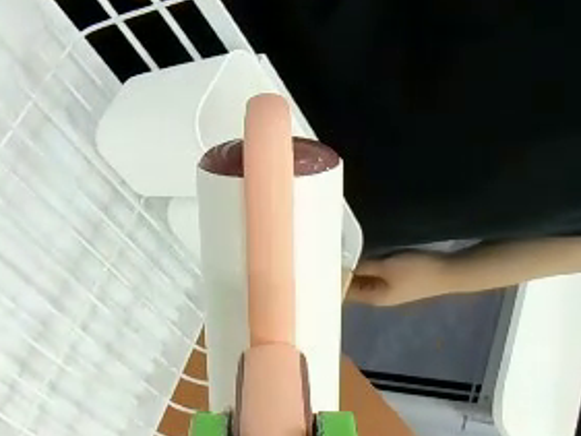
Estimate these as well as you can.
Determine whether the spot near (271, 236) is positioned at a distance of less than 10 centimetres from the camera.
No.
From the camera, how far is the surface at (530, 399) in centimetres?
135.2 centimetres.
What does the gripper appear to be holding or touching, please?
A long pinkish-peach object
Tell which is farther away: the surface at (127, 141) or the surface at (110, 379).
The surface at (110, 379).
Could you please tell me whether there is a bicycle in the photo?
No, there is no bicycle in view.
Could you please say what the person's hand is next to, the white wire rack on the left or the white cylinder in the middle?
The white cylinder
